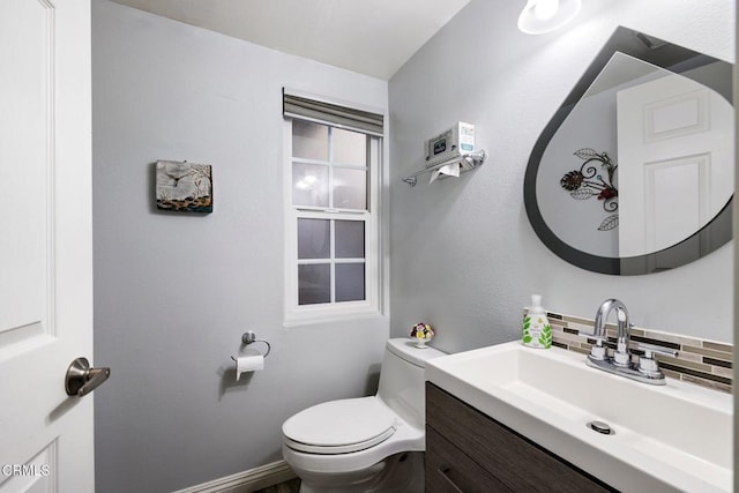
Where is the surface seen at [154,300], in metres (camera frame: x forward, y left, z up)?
(1.48, 1.05, -0.26)

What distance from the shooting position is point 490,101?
51.8 inches

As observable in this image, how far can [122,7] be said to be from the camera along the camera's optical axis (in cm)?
143

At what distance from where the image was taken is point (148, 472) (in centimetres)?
146

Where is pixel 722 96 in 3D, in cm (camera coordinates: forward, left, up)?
(72, -84, 36)

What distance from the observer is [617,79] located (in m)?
0.92

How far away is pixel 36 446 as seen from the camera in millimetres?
517

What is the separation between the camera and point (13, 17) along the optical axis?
505 mm

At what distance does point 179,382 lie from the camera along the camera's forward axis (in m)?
1.52

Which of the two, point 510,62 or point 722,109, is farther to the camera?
point 510,62

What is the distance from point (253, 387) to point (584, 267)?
1653mm

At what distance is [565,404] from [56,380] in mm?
1233

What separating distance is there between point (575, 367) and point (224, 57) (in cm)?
208

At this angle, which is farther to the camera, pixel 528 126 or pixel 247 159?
pixel 247 159

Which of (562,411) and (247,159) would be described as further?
(247,159)

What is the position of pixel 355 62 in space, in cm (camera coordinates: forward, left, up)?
(186, 9, 112)

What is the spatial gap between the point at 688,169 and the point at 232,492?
2.30m

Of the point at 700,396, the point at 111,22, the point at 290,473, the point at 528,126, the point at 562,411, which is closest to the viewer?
the point at 700,396

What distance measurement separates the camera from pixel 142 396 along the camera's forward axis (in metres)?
1.46

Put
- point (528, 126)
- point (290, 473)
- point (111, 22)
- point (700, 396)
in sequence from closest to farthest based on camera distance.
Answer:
point (700, 396) → point (528, 126) → point (111, 22) → point (290, 473)

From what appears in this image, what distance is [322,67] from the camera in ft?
6.09

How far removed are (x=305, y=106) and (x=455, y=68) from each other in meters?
0.85

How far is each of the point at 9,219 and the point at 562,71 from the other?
1482 millimetres
